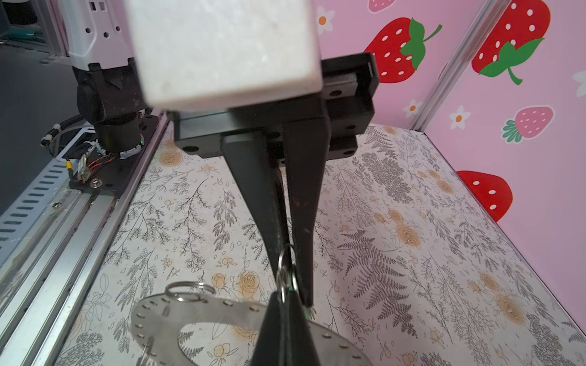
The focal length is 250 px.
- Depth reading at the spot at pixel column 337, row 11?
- 59.0 centimetres
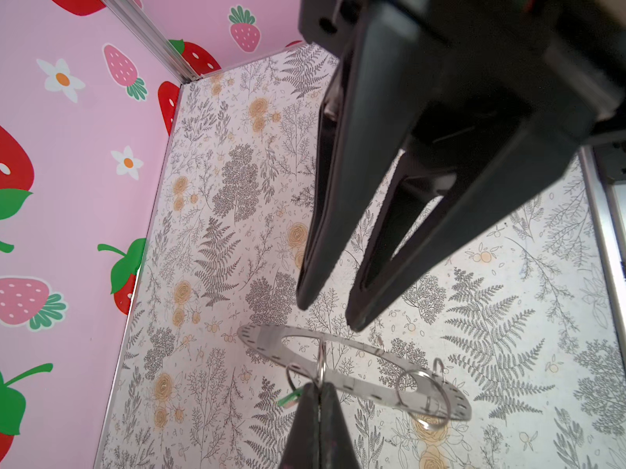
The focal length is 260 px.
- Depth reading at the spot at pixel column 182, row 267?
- 49.5 centimetres
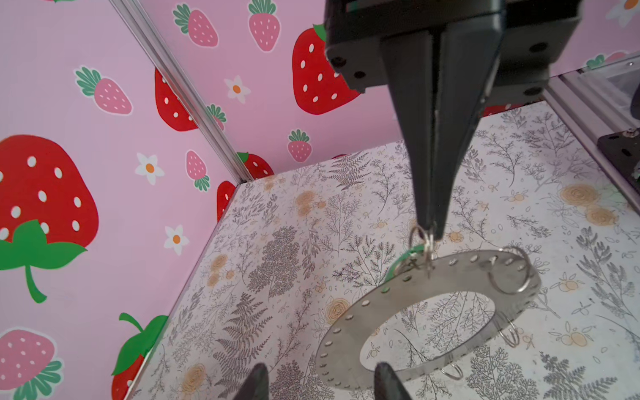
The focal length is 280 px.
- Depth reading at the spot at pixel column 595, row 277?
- 30.2 centimetres
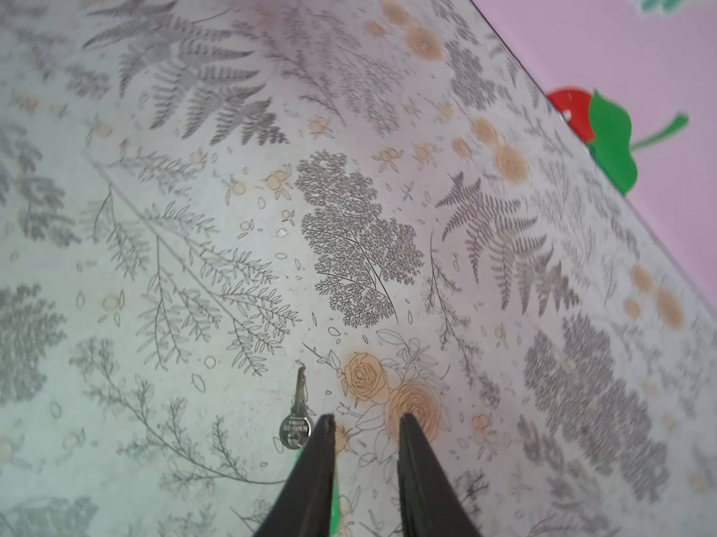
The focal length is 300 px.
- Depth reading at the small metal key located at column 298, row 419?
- 18.1 centimetres
